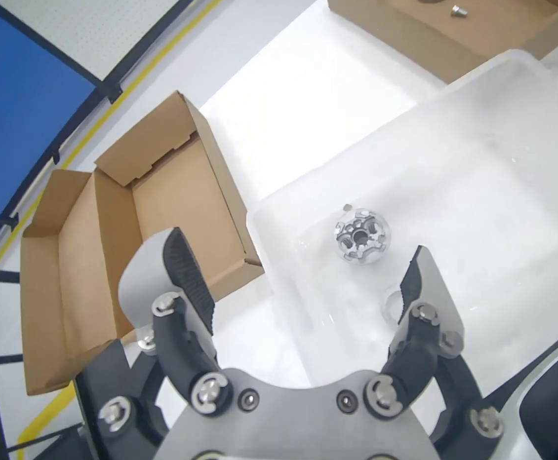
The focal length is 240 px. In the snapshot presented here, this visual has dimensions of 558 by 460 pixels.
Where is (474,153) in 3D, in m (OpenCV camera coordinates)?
(0.221, -0.086, 0.255)

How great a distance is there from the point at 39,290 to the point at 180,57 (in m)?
1.450

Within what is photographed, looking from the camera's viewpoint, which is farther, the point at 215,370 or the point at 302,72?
the point at 302,72

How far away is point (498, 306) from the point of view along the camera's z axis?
0.709ft

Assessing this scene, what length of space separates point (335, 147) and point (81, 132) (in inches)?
77.44

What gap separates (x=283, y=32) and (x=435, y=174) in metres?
0.357

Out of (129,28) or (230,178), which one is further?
(129,28)

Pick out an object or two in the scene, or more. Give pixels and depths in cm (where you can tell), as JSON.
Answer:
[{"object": "toothed metal hub", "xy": [363, 235], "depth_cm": 23.1}, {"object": "clear plastic tray", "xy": [468, 172]}]

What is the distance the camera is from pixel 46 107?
53.36 inches

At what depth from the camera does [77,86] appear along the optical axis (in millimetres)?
1375

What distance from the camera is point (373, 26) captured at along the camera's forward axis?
0.332 metres

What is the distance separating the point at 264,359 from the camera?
0.957 ft

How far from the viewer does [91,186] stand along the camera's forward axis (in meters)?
0.409

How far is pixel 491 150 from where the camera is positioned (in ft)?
0.817

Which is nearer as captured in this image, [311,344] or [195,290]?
[195,290]

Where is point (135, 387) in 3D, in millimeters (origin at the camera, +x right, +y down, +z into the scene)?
(-47, 52, 74)

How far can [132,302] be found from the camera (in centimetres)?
8.9

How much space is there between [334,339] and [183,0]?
1.971 m
